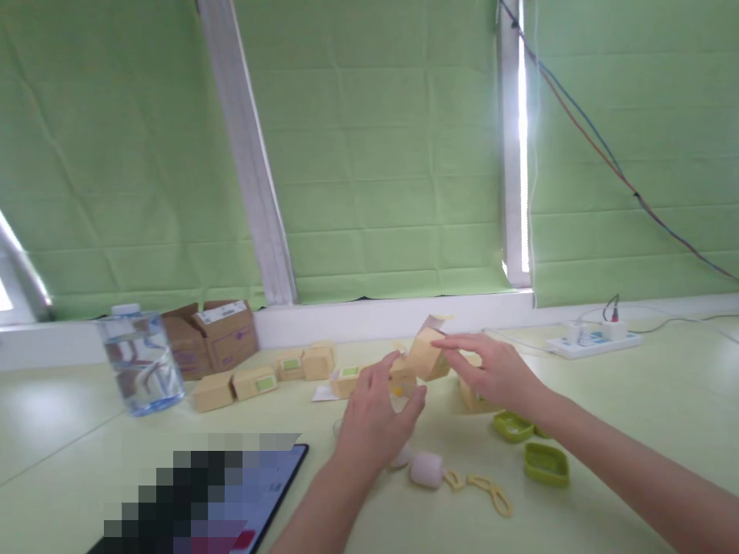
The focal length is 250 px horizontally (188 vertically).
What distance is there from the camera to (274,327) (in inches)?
32.50

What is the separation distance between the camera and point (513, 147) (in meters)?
0.72

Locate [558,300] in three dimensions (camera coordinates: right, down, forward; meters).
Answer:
(0.565, 0.092, 0.678)

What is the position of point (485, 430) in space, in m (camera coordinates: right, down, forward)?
(0.163, 0.289, 0.330)

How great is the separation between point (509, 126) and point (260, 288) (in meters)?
1.04

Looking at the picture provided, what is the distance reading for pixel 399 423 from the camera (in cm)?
26.3

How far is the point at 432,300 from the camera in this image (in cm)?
75.3

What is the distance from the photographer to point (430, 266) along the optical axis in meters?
0.84

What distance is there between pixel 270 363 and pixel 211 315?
21.9cm

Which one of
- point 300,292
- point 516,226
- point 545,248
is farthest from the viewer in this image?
point 300,292

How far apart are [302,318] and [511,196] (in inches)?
32.52

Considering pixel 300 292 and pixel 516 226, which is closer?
pixel 516 226

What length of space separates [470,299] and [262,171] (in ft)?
2.61

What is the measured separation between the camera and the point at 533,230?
676 millimetres

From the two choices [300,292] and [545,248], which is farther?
[300,292]

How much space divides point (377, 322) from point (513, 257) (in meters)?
0.52

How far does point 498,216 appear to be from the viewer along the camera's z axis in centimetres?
76.9

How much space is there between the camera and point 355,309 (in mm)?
785

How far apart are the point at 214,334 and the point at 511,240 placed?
34.93 inches

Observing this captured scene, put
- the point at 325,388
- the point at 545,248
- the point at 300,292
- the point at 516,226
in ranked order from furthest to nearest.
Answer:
the point at 300,292 → the point at 516,226 → the point at 545,248 → the point at 325,388

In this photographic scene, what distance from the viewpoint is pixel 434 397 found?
1.429ft

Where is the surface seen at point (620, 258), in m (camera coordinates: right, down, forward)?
(0.727, -0.072, 0.638)
